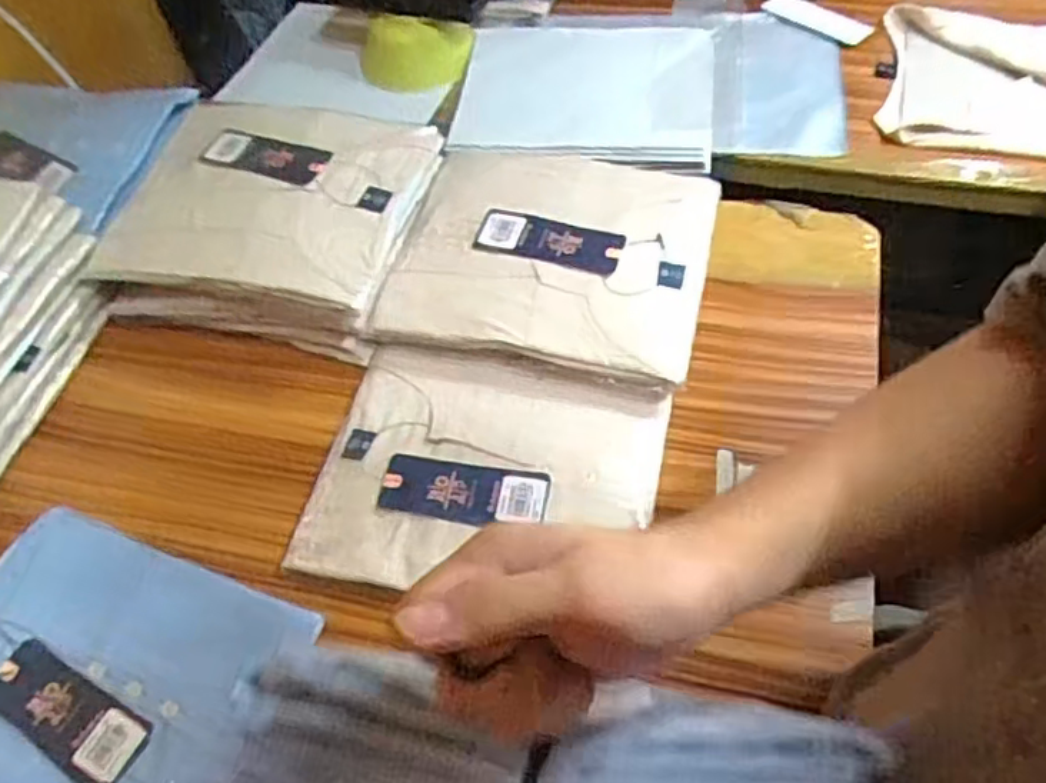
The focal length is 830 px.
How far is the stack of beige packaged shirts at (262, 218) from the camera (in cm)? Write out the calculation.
Endpoints: (84, 275), (440, 136)
Actual span ≈ 34.2 cm
Apparent span = sqrt((440 - 84)^2 + (275 - 136)^2) = 382 px
Depth = focal length * actual span / apparent span = 830 * 34.2 / 382 = 74.3 cm
